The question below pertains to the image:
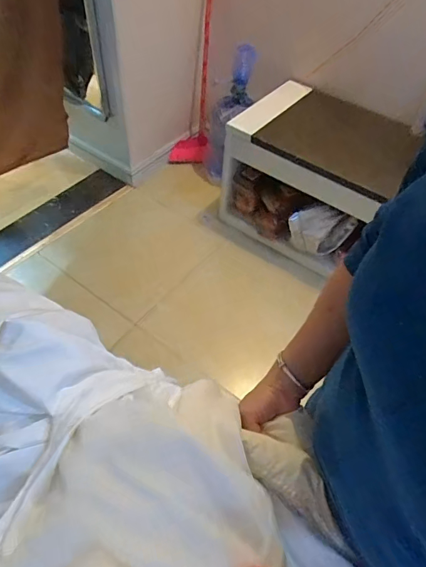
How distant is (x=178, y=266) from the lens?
2.065 meters

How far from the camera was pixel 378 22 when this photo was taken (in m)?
1.501

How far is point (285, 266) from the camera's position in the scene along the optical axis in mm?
1863

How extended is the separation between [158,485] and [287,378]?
0.679 feet

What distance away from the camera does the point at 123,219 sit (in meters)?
2.046

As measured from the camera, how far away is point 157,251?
6.761 feet

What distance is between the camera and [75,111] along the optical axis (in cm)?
190.8

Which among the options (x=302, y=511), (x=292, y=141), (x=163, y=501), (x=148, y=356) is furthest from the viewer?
(x=292, y=141)

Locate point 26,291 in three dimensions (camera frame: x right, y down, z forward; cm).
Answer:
(-42.8, 1.9, 95.9)

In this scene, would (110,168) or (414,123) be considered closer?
(414,123)

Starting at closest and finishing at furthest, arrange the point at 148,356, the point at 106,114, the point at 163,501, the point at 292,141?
the point at 163,501
the point at 148,356
the point at 292,141
the point at 106,114

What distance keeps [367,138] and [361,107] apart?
0.465 ft

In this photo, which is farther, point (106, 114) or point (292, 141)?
point (106, 114)

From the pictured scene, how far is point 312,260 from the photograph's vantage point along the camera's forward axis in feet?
6.121

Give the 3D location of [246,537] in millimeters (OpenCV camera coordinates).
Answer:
(33, 250, 410)

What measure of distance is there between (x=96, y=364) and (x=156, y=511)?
0.317 metres

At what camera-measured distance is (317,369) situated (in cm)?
54.0

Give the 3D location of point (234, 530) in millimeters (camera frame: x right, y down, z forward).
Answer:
(21, 246, 415)

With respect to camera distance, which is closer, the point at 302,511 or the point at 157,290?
the point at 302,511

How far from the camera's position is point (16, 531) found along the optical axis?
0.470 metres

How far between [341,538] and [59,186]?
2.029 meters

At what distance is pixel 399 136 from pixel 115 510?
73.92 inches

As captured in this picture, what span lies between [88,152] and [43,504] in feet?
6.119
